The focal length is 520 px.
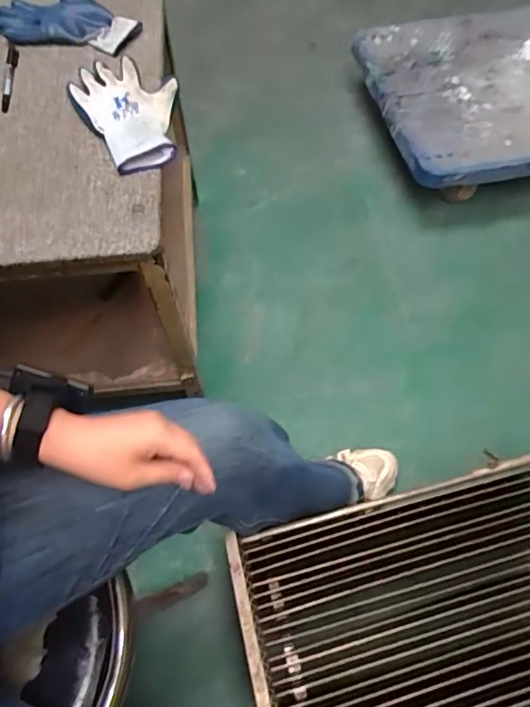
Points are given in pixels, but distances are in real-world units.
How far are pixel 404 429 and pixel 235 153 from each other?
905 mm

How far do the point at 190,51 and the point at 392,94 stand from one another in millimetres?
805

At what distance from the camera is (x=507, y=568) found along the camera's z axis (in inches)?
27.18

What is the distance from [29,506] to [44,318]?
0.611 meters

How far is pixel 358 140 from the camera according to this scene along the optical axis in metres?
1.395

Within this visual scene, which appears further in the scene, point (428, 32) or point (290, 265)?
point (428, 32)

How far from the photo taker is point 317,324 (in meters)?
1.130

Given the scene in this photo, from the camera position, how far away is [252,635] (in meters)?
0.666

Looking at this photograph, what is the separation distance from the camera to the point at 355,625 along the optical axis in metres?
0.658

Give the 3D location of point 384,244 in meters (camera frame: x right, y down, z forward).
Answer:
(0.286, -0.259, 1.237)

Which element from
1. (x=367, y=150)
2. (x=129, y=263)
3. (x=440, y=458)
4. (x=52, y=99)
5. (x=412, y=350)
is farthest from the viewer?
(x=367, y=150)

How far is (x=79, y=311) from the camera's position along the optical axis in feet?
3.303

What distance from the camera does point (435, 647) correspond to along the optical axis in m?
0.643

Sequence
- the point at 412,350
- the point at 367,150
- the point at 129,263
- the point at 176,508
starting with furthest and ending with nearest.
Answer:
1. the point at 367,150
2. the point at 412,350
3. the point at 129,263
4. the point at 176,508

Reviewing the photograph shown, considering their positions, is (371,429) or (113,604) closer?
(113,604)

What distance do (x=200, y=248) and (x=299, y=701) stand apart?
3.091 feet

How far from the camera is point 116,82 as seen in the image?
2.292 ft

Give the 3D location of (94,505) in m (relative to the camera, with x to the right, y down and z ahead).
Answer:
(-0.161, 0.143, 0.489)

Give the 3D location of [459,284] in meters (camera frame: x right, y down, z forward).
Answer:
(0.448, -0.159, 1.195)

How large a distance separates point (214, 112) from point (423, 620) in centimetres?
145.0

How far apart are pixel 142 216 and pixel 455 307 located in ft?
2.602

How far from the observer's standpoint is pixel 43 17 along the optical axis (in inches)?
30.72

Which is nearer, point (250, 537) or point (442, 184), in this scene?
point (250, 537)
